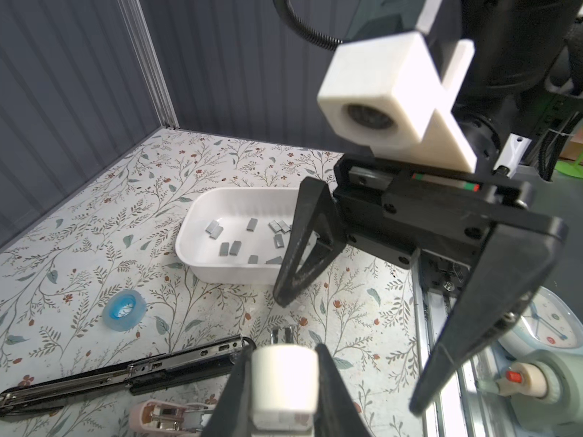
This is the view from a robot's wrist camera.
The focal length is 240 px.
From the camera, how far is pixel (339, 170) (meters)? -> Its depth is about 0.170 meters.
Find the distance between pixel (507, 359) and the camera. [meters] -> Estimated at 0.320 meters.
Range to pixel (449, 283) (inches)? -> About 14.9 inches.
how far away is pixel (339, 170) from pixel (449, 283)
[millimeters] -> Somewhere around 315 millimeters.
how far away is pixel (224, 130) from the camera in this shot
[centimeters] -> I'd say 78.7 centimeters.
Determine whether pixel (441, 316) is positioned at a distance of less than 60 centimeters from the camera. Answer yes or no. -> Yes.
